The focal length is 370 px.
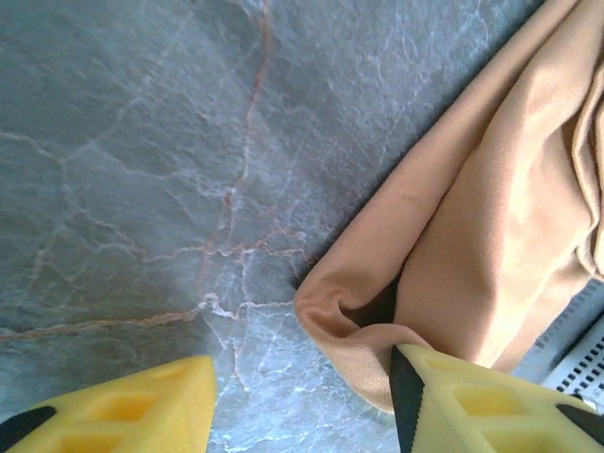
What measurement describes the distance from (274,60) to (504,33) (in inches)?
2.94

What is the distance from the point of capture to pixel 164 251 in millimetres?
78

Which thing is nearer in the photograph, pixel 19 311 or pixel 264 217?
pixel 19 311

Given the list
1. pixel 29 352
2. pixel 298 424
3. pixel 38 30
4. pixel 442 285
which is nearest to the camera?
pixel 38 30

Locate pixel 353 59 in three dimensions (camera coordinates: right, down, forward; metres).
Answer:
(0.012, -0.036, 0.080)

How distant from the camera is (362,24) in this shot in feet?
0.25

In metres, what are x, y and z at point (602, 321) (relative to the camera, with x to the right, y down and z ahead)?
(0.388, 0.119, 0.467)

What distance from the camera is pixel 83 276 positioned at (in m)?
0.07

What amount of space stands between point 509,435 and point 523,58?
98mm

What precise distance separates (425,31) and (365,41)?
19 mm

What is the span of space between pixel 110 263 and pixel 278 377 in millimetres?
77

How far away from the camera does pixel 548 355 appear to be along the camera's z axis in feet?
1.40

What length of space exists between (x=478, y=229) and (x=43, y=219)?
10.1 cm

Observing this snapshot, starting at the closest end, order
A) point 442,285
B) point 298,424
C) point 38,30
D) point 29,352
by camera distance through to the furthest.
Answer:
point 38,30, point 29,352, point 442,285, point 298,424

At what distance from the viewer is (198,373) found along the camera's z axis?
0.08 m

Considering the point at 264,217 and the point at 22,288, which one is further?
the point at 264,217

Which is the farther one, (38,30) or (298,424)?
(298,424)

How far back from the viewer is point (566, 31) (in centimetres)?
10.5

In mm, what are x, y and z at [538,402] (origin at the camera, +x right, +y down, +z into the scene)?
(42, 30, 64)

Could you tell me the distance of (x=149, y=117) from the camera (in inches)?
2.49

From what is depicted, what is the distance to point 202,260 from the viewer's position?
8.5cm

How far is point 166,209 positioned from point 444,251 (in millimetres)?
79

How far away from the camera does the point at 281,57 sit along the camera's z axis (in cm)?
7.1
